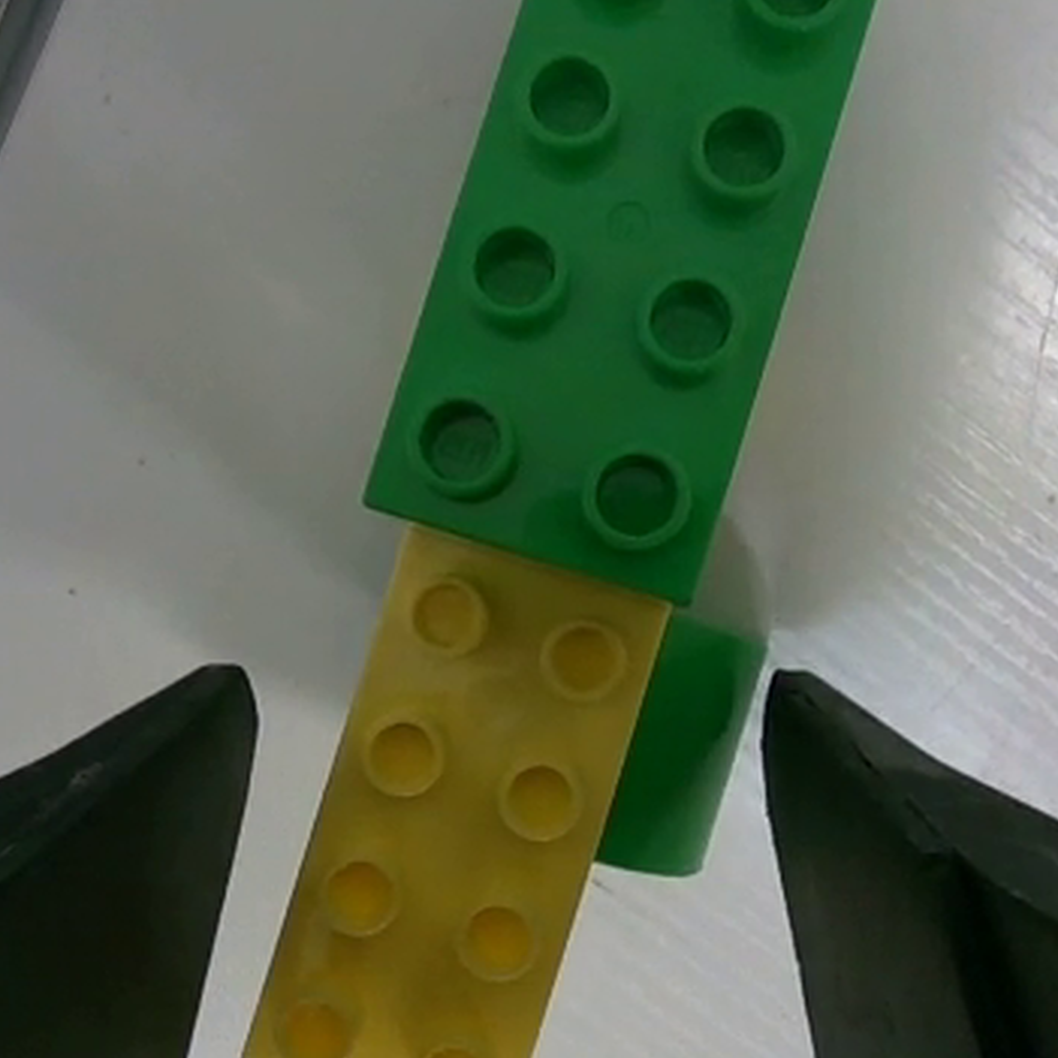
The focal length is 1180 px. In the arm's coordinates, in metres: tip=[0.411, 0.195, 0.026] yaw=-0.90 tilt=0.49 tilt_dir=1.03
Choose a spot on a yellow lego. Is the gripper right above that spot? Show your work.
Yellow lego: at (489, 724)
Spot straight below the gripper: (501, 690)
Gap right in the image ≈ 0.004 m
Gap up in the image ≈ 0.010 m, after correcting for the viewing angle (in raw pixels, the point is below the landing spot)
Image right, in the arm's axes = (cos(yaw), sin(yaw)) = (cos(-0.90), sin(-0.90)) = (0.622, -0.783)
Image up, in the arm's axes = (-sin(yaw), cos(yaw)) = (0.783, 0.622)
Move = gap right × image right + gap up × image up = 0.004 × (0.622, -0.783) + 0.010 × (0.783, 0.622) = (0.010, 0.003) m
New position = tip + move = (0.411, 0.195) + (0.010, 0.003) = (0.421, 0.198) m
Length of the move = √(0.010² + 0.003²) = 0.010 m
Lined up (within 0.02 m)? 0.010 < 0.02, so yes
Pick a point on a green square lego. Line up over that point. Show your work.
Green square lego: at (655, 137)
Spot straight below the gripper: (501, 690)
Gap right in the image ≈ 0.020 m
Gap up in the image ≈ 0.068 m
Image right, in the arm's axes = (cos(yaw), sin(yaw)) = (cos(-0.90), sin(-0.90)) = (0.622, -0.783)
Image up, in the arm's axes = (-sin(yaw), cos(yaw)) = (0.783, 0.622)
Move = gap right × image right + gap up × image up = 0.020 × (0.622, -0.783) + 0.068 × (0.783, 0.622) = (0.066, 0.027) m
New position = tip + move = (0.411, 0.195) + (0.066, 0.027) = (0.477, 0.222) m
Length of the move = √(0.066² + 0.027²) = 0.071 m
Lined up already (within 0.02 m)? 0.071 ≥ 0.02, so no
